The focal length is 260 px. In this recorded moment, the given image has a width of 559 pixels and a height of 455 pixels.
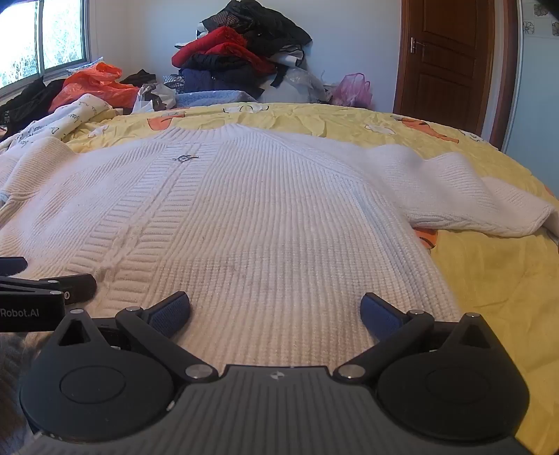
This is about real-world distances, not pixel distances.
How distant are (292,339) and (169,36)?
108.38 inches

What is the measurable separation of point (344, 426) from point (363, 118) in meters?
0.580

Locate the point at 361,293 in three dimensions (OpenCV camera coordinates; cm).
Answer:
(5.2, 3.5, 14.6)

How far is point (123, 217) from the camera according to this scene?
210 millimetres

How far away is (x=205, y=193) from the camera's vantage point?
240 millimetres

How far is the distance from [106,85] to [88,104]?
11.67 inches

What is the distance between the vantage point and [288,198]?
22.7 centimetres

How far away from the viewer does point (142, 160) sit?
0.313 m

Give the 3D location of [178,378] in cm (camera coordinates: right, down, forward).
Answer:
(-2.3, 3.5, 5.3)

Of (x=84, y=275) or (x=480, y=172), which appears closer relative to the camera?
(x=84, y=275)

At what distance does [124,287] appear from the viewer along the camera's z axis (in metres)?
0.149

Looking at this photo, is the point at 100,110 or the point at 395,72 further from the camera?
the point at 395,72

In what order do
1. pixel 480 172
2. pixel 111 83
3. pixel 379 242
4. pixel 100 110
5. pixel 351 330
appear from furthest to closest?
pixel 111 83
pixel 100 110
pixel 480 172
pixel 379 242
pixel 351 330

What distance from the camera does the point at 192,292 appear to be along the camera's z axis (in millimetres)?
147

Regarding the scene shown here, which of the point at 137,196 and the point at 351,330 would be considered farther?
the point at 137,196

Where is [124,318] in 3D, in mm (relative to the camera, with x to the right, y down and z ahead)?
(-50, 28, 74)

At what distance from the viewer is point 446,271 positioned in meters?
0.160

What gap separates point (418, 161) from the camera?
291 mm

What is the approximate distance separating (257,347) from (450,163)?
0.312 m

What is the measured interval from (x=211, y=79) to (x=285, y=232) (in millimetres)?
1507

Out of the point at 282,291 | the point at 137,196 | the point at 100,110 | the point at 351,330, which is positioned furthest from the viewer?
the point at 100,110

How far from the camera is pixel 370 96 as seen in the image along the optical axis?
169.0 centimetres

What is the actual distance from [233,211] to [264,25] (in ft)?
6.046
